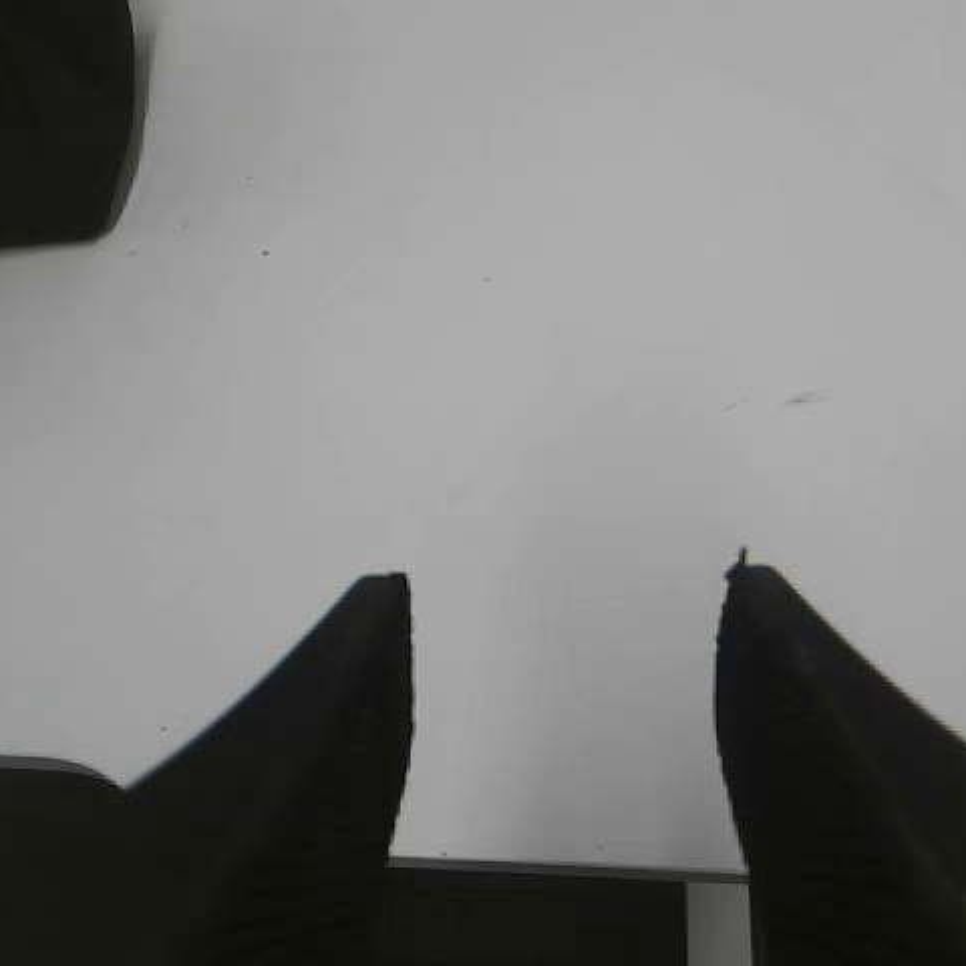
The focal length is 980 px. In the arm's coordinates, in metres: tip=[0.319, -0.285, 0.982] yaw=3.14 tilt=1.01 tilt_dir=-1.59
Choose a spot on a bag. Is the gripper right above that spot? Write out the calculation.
Bag: pixel (23, 111)
Where the gripper would land: (550, 870)
Offset right in the picture ~ -0.156 m
Offset up in the picture ~ 0.203 m
Picture right, in the arm's axes = (cos(yaw), sin(yaw)) = (cos(3.14), sin(3.14)) = (-1.000, 0.002)
Picture up, in the arm's axes = (-sin(yaw), cos(yaw)) = (-0.002, -1.000)
Move = offset right * picture right + offset up * picture up = -0.156 * (-1.000, 0.002) + 0.203 * (-0.002, -1.000) = (0.156, -0.203) m
New position = tip + move = (0.319, -0.285) + (0.156, -0.203) = (0.475, -0.488) m
Length of the move = sqrt(0.156**2 + (-0.203)**2) = 0.256 m
Lined up (within 0.02 m)? 0.256 >= 0.02, so no
